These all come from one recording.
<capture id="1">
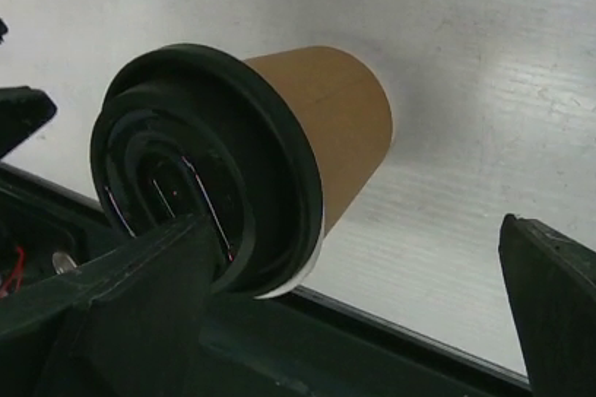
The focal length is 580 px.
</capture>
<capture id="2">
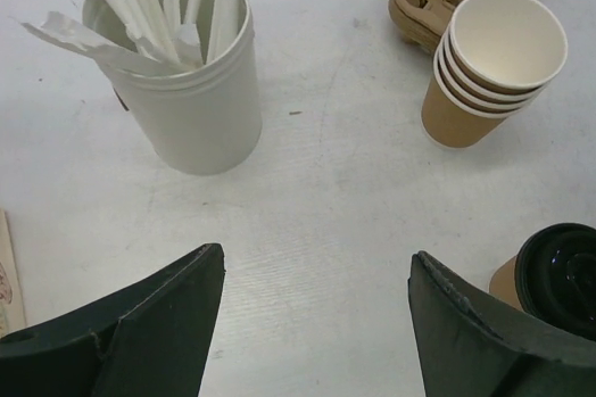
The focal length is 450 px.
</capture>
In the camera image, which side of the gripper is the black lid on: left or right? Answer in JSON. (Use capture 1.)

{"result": "left"}

